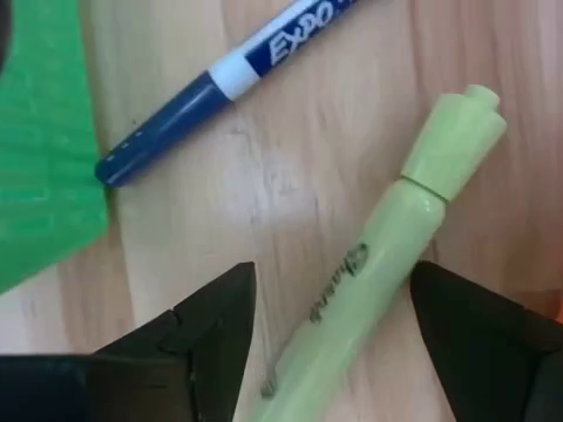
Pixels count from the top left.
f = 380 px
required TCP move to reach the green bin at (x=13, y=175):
left 0.073 metres, up 0.036 metres and back 0.018 metres
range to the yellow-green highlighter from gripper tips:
0.018 metres
